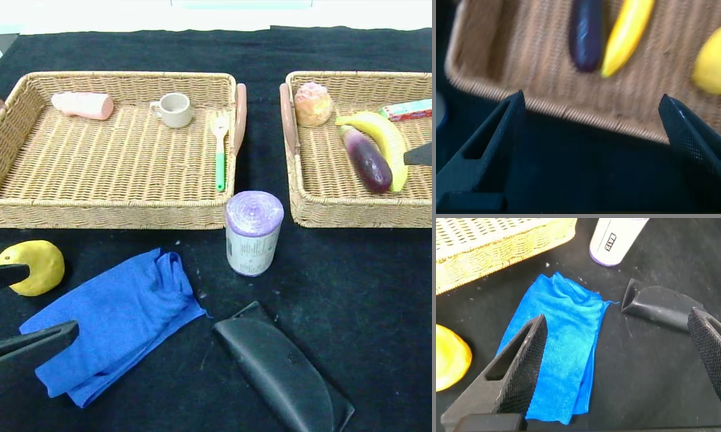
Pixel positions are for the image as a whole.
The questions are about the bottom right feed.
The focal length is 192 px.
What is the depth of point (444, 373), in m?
0.183
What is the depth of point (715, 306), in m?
0.402
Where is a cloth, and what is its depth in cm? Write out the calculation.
Position in the image: (558, 349)
Opposite edges: (534, 418), (564, 278)
Size in pixels = sqrt((564 - 534)^2 + (418 - 278)^2) = 143 px
Real size ≈ 18.6 cm
Distance from the camera = focal length * real size / size in pixels = 192 * 18.6 / 143 = 25.0 cm
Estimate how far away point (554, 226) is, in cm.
27.2
